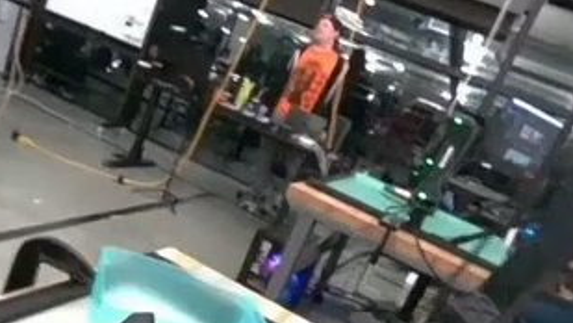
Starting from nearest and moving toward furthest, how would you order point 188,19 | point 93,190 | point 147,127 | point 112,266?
point 112,266
point 93,190
point 147,127
point 188,19

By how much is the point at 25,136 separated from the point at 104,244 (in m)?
1.660

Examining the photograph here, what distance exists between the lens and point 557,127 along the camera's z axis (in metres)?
3.134

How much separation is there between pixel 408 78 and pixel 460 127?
2.450 m

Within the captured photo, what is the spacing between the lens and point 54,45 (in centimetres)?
521.7

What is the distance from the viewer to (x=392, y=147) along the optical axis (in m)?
4.561

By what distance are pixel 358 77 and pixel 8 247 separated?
10.043 feet

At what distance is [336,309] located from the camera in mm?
2723

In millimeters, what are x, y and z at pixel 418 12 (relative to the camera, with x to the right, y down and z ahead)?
(923, -1062, 4702)

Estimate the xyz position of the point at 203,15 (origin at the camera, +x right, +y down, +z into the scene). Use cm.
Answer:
(-67.1, -113.3, 483.4)

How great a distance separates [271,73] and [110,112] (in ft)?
5.352

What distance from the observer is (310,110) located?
385.1 centimetres

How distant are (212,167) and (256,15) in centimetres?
119.3

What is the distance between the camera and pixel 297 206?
1967mm

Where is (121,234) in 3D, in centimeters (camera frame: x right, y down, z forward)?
(-87.1, 38.2, 306.8)

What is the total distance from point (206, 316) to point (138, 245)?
2437 millimetres

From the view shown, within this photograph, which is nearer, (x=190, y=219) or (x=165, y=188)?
(x=190, y=219)

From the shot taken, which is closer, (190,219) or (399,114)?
(190,219)

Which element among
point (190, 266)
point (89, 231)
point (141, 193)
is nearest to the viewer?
point (190, 266)

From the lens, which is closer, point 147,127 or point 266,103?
point 266,103

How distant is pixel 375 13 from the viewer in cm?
474.4

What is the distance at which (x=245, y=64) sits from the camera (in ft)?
14.326

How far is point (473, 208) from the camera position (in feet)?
9.789
